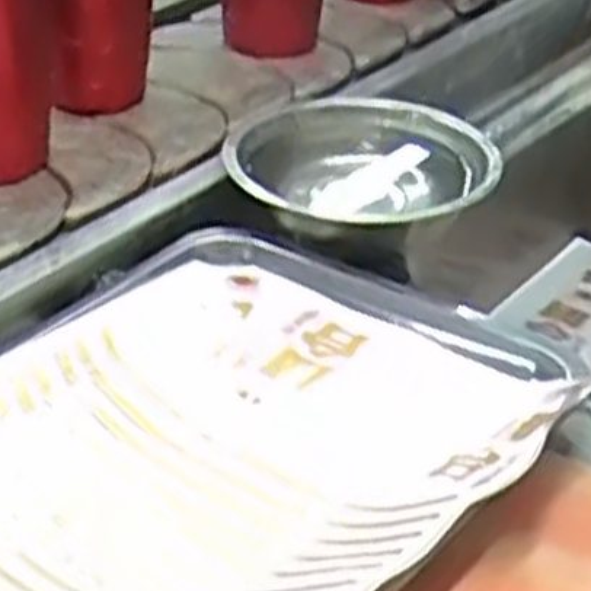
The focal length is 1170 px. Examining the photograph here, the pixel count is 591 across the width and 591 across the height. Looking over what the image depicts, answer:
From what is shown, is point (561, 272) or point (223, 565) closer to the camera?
point (223, 565)

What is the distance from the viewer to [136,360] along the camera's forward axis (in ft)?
2.021

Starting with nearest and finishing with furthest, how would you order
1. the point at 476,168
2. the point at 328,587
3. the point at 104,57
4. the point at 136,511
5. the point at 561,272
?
the point at 328,587
the point at 136,511
the point at 476,168
the point at 104,57
the point at 561,272

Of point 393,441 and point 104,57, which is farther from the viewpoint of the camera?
point 104,57

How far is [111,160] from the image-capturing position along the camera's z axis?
78.9 cm

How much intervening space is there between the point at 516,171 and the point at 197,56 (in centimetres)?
27.8

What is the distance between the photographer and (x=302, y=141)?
2.618 ft

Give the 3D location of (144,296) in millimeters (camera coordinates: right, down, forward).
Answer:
(-87, 0, 669)

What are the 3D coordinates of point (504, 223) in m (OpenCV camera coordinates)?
(0.179, -0.062, 1.028)

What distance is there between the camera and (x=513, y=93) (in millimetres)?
1103

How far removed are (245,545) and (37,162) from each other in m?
0.363

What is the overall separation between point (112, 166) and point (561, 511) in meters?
0.399

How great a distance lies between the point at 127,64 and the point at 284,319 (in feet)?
0.944

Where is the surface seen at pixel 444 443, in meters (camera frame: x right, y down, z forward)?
(0.070, 0.070, 0.553)

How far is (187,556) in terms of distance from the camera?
1.615 ft

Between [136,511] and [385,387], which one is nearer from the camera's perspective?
[136,511]

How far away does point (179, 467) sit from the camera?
0.541m

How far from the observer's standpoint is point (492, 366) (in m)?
0.602

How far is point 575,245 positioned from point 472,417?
51.0cm

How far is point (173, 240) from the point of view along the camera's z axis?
709 millimetres

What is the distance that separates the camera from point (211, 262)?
69.8 cm

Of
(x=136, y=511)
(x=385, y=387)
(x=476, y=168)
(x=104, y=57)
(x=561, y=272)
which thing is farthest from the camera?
(x=561, y=272)

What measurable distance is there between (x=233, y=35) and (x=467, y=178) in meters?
0.341
